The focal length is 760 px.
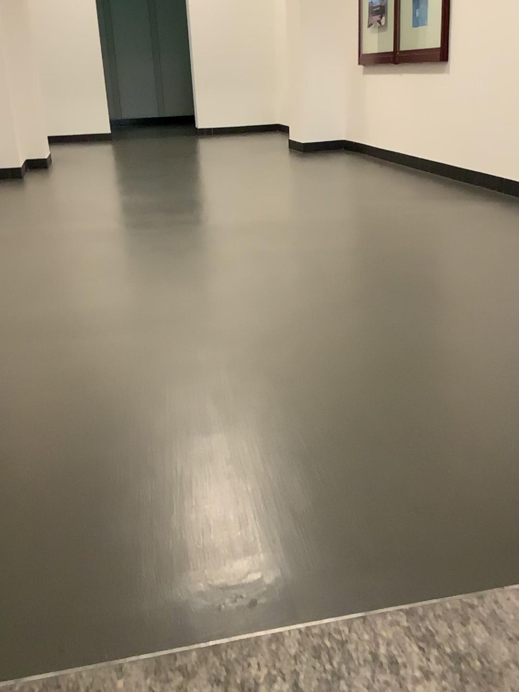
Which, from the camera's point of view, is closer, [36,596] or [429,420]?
[36,596]

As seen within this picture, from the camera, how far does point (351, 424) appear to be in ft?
6.11

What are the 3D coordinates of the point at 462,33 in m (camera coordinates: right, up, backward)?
(1.29, 1.99, -4.83)

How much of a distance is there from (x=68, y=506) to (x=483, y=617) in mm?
838

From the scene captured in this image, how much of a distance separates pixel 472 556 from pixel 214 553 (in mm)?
459

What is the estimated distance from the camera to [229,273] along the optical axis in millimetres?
3289

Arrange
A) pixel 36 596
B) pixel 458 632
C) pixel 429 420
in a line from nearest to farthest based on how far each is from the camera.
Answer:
pixel 458 632
pixel 36 596
pixel 429 420

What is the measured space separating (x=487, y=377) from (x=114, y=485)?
3.49 feet

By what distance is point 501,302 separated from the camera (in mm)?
2719

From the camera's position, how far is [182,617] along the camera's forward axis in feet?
3.98

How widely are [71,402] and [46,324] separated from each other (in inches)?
30.9

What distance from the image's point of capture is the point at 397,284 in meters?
3.01

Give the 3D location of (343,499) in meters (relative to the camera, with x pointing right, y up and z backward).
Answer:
(0.17, -0.31, -1.53)

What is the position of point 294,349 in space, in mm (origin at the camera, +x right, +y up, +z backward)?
(108, -10, -2385)

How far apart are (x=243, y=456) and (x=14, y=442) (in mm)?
580

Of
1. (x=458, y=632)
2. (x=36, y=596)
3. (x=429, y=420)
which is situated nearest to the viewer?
(x=458, y=632)

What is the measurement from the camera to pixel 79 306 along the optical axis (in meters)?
2.97

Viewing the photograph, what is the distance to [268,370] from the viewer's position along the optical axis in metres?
2.22

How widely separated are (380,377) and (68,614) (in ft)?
3.80

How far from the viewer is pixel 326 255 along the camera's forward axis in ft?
11.5

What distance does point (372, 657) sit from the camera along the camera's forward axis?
1.11m
